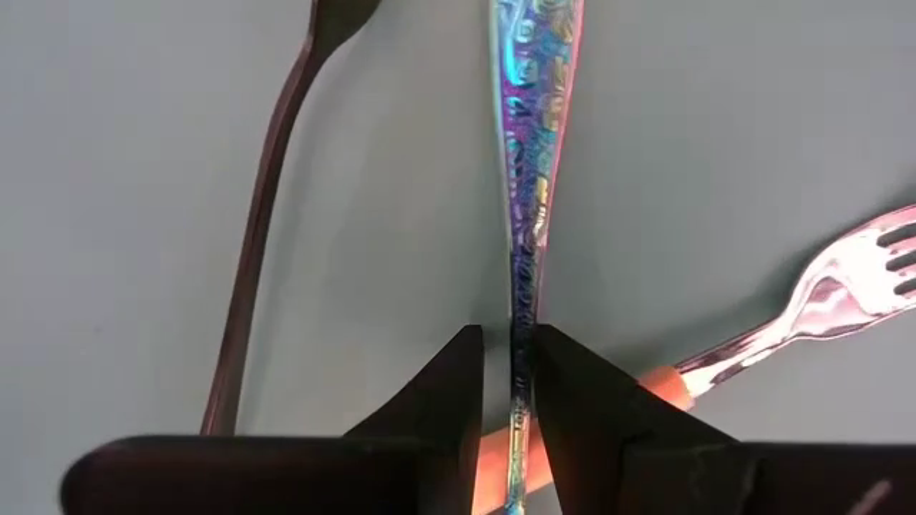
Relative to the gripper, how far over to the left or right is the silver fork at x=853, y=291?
right: 7.4 cm

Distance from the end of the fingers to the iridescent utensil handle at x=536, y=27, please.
6.7 cm

